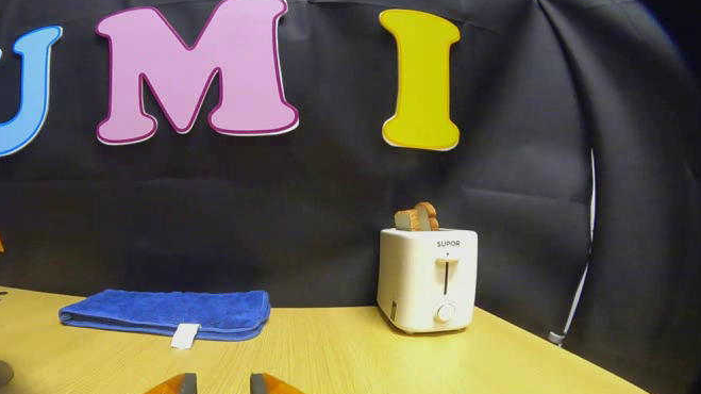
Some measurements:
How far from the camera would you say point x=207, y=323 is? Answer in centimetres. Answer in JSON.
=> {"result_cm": 44.5}
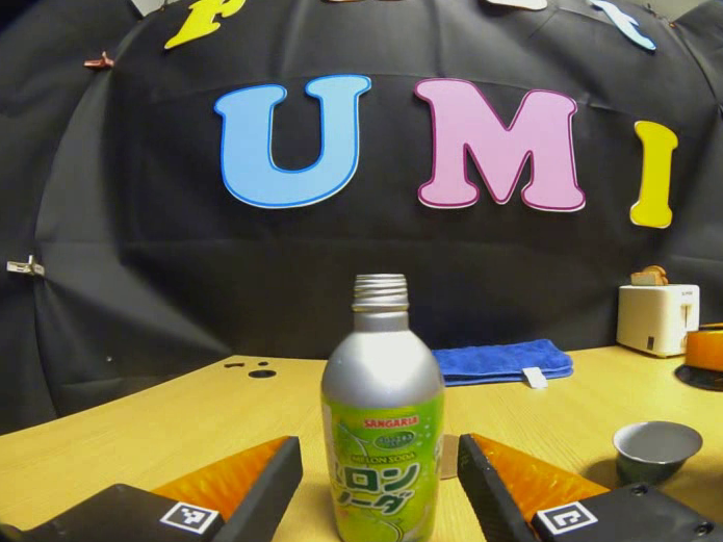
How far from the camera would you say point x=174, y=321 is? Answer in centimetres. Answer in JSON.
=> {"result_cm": 70.3}
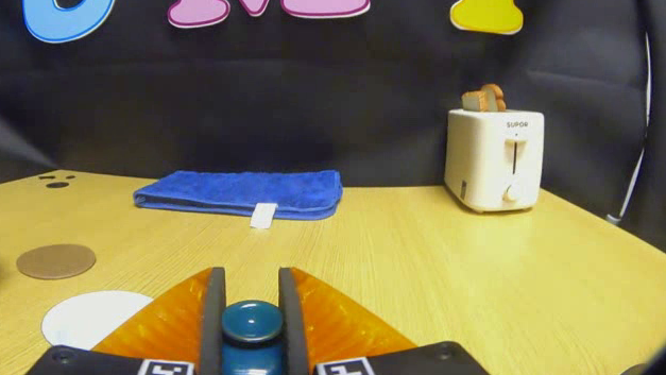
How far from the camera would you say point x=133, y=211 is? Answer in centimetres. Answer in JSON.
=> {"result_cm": 49.6}
